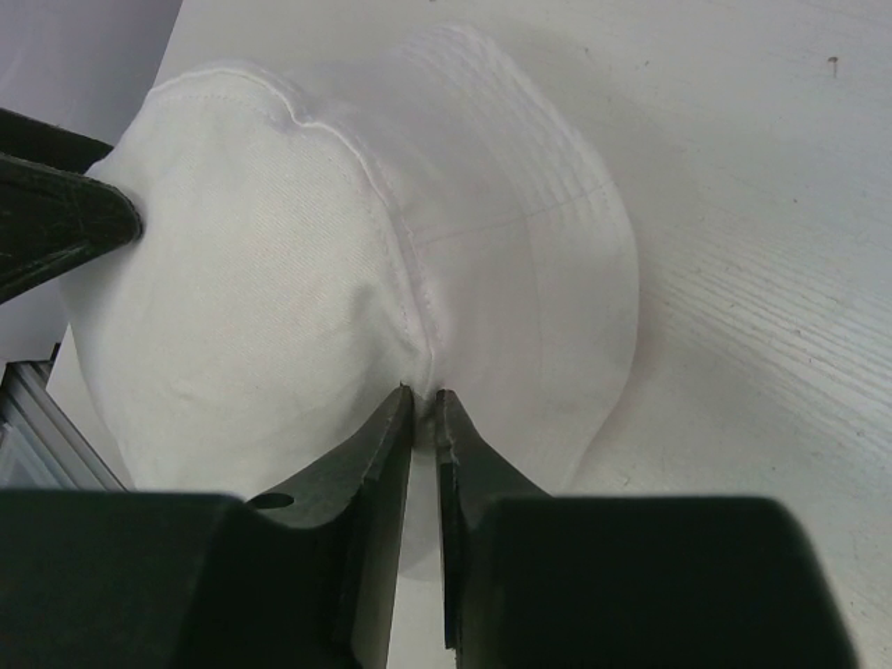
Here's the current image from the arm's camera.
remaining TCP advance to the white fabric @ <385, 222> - 2.7 cm
